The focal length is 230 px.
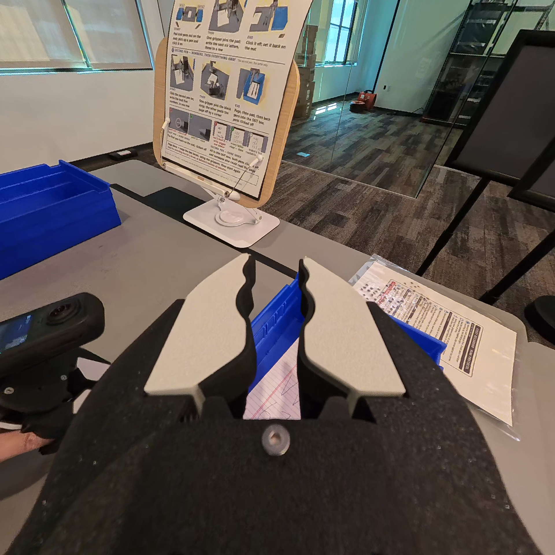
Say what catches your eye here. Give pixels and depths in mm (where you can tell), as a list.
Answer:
- lined notepad page (277, 387): 333 mm
- white stand (246, 231): 592 mm
- bagged printed sheet (444, 339)
- blue bin (276, 318): 340 mm

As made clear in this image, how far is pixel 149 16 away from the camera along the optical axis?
98.07 inches

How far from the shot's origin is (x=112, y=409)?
0.186 ft

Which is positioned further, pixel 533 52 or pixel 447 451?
pixel 533 52

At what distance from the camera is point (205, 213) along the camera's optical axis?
2.085 ft

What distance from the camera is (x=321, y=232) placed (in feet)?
6.20

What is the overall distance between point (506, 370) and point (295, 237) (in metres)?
0.47

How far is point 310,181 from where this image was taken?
2.59m

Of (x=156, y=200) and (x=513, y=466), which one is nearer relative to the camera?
(x=513, y=466)

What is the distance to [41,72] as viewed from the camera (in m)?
2.01

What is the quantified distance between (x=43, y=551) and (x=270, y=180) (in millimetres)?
428

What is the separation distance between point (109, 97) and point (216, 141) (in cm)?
311.5

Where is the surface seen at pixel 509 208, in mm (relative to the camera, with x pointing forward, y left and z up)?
(2404, -2397, 709)

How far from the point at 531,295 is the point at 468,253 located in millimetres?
444

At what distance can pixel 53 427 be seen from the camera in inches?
7.76

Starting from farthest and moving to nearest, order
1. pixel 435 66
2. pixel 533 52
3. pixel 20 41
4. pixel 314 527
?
1. pixel 435 66
2. pixel 20 41
3. pixel 533 52
4. pixel 314 527

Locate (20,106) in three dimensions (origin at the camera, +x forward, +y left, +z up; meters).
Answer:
(1.994, 2.197, 1.467)

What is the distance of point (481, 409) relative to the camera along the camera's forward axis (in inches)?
13.02
